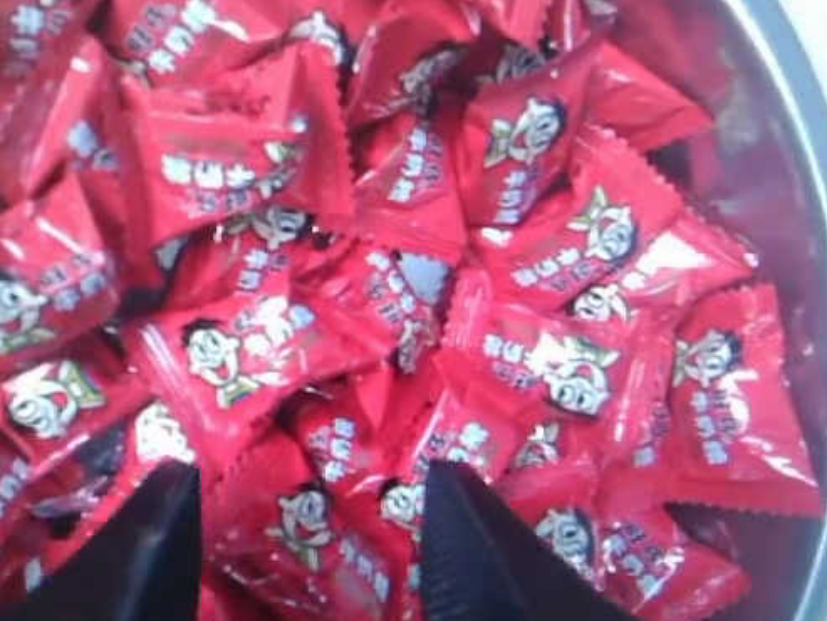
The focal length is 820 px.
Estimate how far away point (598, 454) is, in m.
0.169
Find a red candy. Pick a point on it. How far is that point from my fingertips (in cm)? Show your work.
Where the fingertips would meet: at (316, 518), depth ≈ 12.0 cm
Red candy: at (733, 452), depth ≈ 16.2 cm
Forward = object depth - fingertip depth = 16.2 - 12.0 = 4.2 cm
Right of the fingertips ≈ 8.1 cm
Down from the fingertips ≈ -0.2 cm
Distance = sqrt(forward^2 + right^2 + down^2) = sqrt(4.2^2 + 8.1^2 + (-0.2)^2) = 9.1 cm
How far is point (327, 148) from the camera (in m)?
0.141
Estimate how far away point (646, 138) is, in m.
0.166
